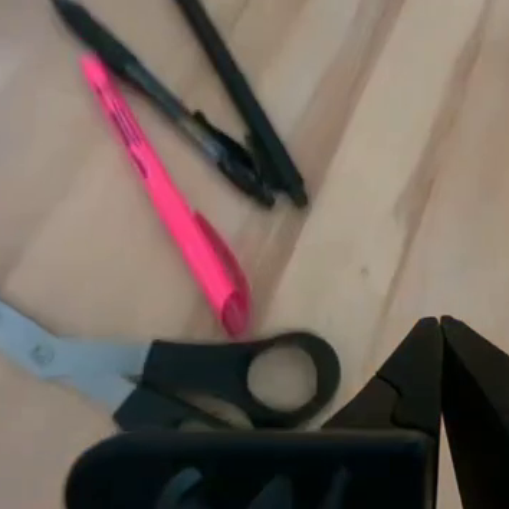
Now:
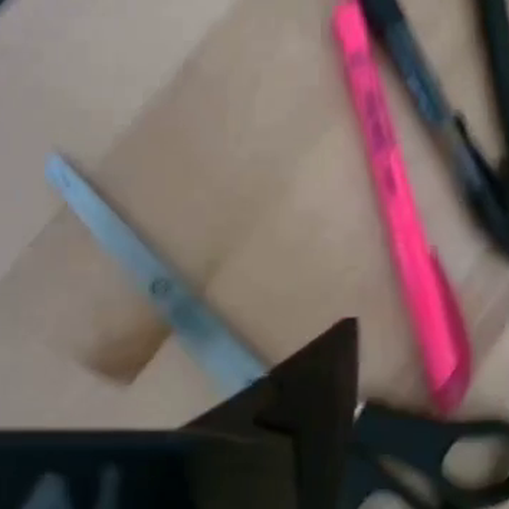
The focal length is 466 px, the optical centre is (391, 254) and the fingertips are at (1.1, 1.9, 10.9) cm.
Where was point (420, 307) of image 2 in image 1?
[191, 254]
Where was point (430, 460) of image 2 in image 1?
[228, 379]
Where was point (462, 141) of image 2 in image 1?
[204, 129]
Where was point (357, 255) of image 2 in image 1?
[134, 230]
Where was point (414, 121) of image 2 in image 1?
[165, 126]
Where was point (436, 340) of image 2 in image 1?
[209, 275]
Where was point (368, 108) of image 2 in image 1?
[115, 120]
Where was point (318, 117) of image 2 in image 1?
[83, 140]
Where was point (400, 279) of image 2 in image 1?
[172, 238]
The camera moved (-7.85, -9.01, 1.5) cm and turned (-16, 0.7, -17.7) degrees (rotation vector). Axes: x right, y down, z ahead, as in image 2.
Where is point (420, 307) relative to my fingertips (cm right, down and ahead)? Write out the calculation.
Match in image 1: (191, 254)
Lens distortion: small
With the camera's turn undone = (191, 254) rotated by (16, -0.7, 17.7) degrees = (203, 55)
Disparity in y = 55 - 307 = -252 px
Pixels from centre = 55 - 254 = -199 px
Depth = (focal length × move down - pixels from centre × move ahead) / disparity = (466 × (-9.01) - (-199) × 1.5) / (-252) = (-4198.66 - (-298.5)) / (-252) = -3900.16 / (-252) = 15.5 cm
Right of the camera = (x - centre x) × depth / focal length = (420 - 391) × 15.5 / 466 = 1.0 cm
Down from the camera = (y - centre y) × depth / focal length = (307 - 254) × 15.5 / 466 = 1.8 cm
From the fingertips = (right, down, depth) - fingertips = (1.0, 1.8, 15.5) - (1.1, 1.9, 10.9) = (-0.1, -0.1, 4.6) cm
Between the fingers? no
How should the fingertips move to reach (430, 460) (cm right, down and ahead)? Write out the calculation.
Match in image 1: (228, 379)
Lens distortion: small
With the camera's turn undone = (228, 379) rotated by (16, -0.7, 17.7) degrees = (215, 193)
Disparity in y = 193 - 460 = -267 px
Pixels from centre = 193 - 254 = -61 px
Depth = (focal length × move down - pixels from centre × move ahead) / disparity = (466 × (-9.01) - (-61) × 1.5) / (-267) = (-4198.66 - (-91.5)) / (-267) = -4107.16 / (-267) = 15.4 cm
Right of the camera = (x - centre x) × depth / focal length = (430 - 391) × 15.4 / 466 = 1.3 cm
Down from the camera = (y - centre y) × depth / focal length = (460 - 254) × 15.4 / 466 = 6.8 cm
From the fingertips = (right, down, depth) - fingertips = (1.3, 6.8, 15.4) - (1.1, 1.9, 10.9) = (0.2, 4.9, 4.5) cm
Between the fingers? no
